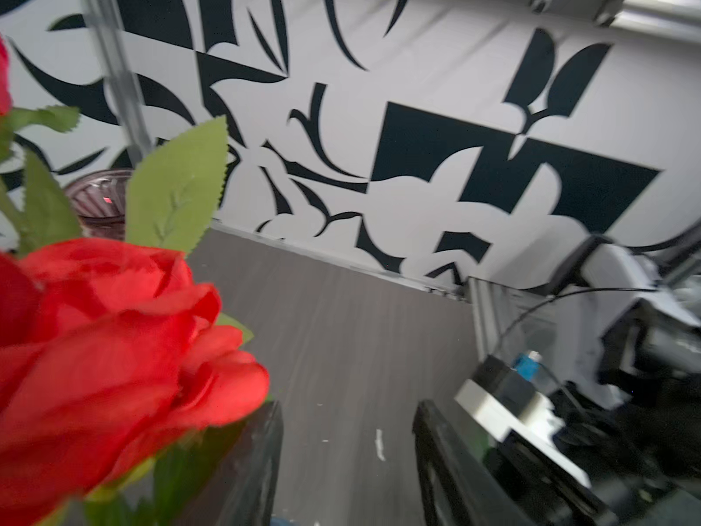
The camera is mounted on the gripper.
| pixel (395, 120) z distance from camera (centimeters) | 47.3 |
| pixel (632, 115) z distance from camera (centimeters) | 40.8 |
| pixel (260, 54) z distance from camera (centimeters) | 45.1 |
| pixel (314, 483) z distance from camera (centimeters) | 36.0 |
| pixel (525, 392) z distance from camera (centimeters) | 22.0 |
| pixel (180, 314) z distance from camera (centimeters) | 6.8 |
